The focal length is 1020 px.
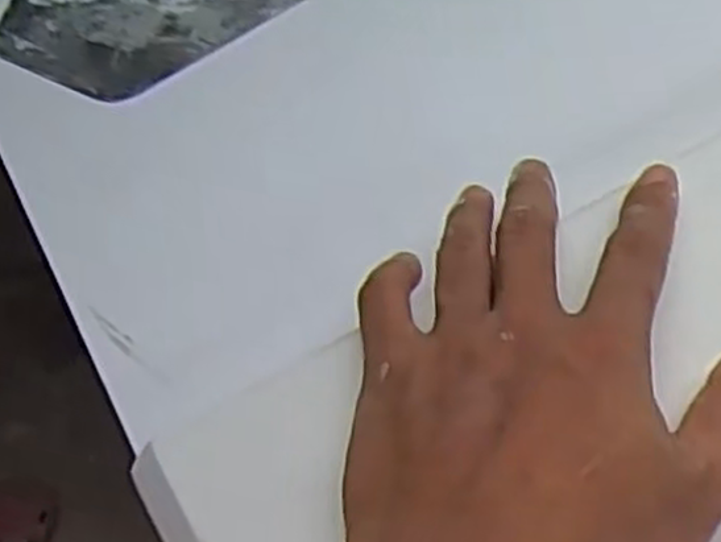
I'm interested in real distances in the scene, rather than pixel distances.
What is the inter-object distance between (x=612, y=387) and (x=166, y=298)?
0.189 metres

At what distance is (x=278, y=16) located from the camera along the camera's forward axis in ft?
1.589

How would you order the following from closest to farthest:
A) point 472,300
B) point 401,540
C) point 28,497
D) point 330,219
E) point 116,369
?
point 401,540, point 472,300, point 116,369, point 330,219, point 28,497

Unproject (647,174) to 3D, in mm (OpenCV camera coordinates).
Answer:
(104, -35, 364)

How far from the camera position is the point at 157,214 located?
420 millimetres

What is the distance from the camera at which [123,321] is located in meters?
0.397

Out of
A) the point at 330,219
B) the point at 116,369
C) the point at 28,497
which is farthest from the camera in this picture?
the point at 28,497

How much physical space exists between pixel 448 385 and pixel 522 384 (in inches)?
0.84

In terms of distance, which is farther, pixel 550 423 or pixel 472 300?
pixel 472 300

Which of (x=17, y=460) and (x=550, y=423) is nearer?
(x=550, y=423)

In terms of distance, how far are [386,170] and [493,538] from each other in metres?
0.227

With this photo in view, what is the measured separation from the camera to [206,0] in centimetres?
49.1

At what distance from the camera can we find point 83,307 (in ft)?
1.313

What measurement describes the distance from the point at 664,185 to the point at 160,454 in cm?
19.5

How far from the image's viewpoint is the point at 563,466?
26.9 centimetres

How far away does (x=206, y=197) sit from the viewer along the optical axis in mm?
426

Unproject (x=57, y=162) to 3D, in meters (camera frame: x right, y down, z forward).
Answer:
(-0.128, -0.046, 0.436)

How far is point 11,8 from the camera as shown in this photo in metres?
0.495

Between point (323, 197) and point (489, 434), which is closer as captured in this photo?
point (489, 434)

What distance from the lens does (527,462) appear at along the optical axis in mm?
271

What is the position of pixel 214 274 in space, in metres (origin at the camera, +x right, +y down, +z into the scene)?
(-0.059, 0.002, 0.412)
